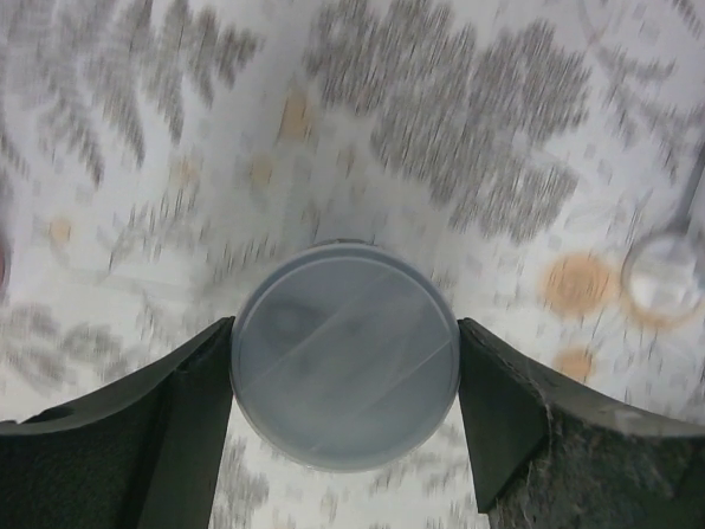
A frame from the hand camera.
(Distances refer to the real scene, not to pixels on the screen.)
measured distance the point at (583, 139) to the point at (264, 141):
13.6 cm.
the point at (670, 252) z-depth:
19.5 cm.
closer to viewer the point at (243, 2) vs the point at (433, 470):
The point at (243, 2).
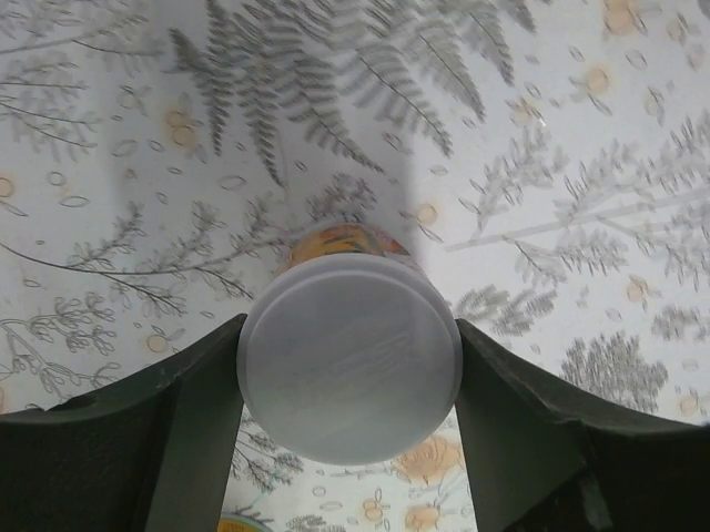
measured distance the point at (272, 213) to the point at (455, 452):
15.0 cm.
the point at (175, 333) z-depth:
19.5 cm.
closer to viewer the point at (272, 213) vs the point at (455, 452):
The point at (272, 213).
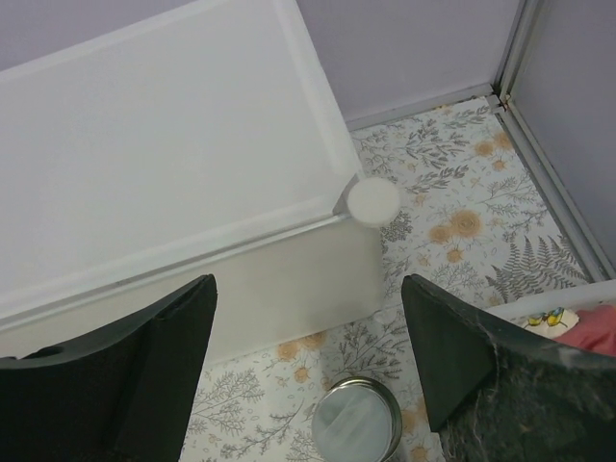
measured distance the point at (260, 178) to the point at (379, 195):
8.9 cm.
the point at (32, 120) z-depth:
36.4 cm.
closer to viewer the point at (415, 248) vs the point at (310, 221):
The point at (310, 221).
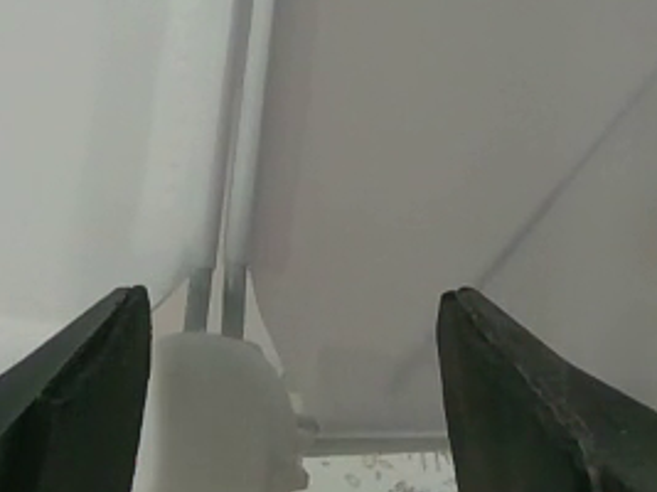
measured distance the point at (151, 384) to the point at (535, 151):
16.3 cm.
the point at (643, 261) z-depth:
38.2 cm.
closer to viewer the point at (412, 195) vs the point at (535, 151):
The point at (412, 195).
